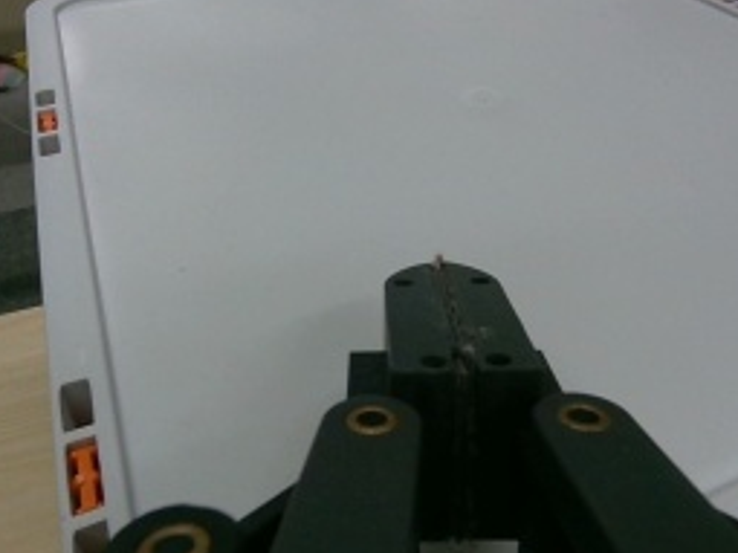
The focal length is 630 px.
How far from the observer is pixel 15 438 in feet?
0.96

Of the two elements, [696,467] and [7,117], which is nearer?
[696,467]

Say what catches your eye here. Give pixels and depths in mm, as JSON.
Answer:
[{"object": "white box lid", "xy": [499, 117], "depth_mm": 176}]

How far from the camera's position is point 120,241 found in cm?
13.9

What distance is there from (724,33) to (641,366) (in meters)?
0.16

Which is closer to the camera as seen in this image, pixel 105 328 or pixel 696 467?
pixel 696 467

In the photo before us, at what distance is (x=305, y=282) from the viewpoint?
0.13 m

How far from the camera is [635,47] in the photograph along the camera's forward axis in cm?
20.5

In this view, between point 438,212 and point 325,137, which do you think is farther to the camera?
point 325,137

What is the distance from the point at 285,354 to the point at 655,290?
7.6cm

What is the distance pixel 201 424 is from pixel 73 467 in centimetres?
2.0

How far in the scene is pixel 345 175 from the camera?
157 mm

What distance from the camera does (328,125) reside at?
0.569 feet

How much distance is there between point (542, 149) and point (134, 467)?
0.12 m

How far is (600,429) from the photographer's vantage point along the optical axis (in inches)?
2.63

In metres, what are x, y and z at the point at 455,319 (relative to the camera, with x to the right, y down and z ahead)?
(0.012, 0.006, 0.086)

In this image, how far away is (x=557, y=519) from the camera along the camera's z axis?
0.210 feet

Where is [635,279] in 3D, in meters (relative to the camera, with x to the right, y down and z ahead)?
(0.055, 0.001, 0.129)
